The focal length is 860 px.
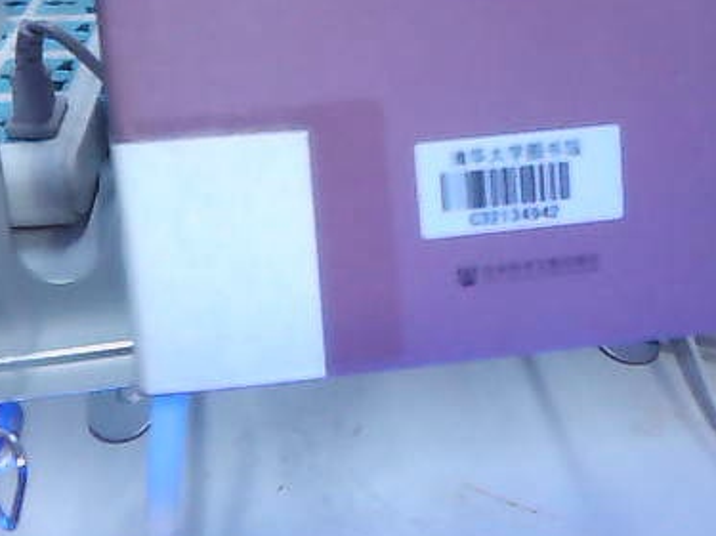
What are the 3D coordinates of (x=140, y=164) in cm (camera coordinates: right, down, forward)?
(-3.8, -1.8, 14.9)

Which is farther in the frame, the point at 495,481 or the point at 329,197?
the point at 495,481

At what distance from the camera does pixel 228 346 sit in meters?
0.157

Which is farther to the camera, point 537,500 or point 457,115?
point 537,500

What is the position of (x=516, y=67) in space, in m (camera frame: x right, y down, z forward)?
(0.029, -0.037, 0.157)

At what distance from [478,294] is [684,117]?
5.2cm

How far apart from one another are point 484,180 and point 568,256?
0.022 m

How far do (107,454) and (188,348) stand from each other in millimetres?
121

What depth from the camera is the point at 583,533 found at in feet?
0.786

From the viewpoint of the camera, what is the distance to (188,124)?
150 mm

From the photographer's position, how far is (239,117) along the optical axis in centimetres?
15.1

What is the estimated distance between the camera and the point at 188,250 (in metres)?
0.153

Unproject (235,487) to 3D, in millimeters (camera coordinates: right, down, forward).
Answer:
(-35, 63, 252)

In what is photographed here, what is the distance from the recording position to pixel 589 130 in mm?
162

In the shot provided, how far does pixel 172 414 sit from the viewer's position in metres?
0.173

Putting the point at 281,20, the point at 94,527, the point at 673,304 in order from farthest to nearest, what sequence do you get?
the point at 94,527 → the point at 673,304 → the point at 281,20

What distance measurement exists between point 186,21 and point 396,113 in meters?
0.040

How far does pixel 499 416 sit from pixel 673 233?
0.117m

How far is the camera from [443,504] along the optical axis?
247mm

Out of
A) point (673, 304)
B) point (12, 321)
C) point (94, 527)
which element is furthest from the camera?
point (94, 527)

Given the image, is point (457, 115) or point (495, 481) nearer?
point (457, 115)

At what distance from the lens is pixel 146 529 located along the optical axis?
0.791ft

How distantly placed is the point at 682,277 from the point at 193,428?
0.158 metres
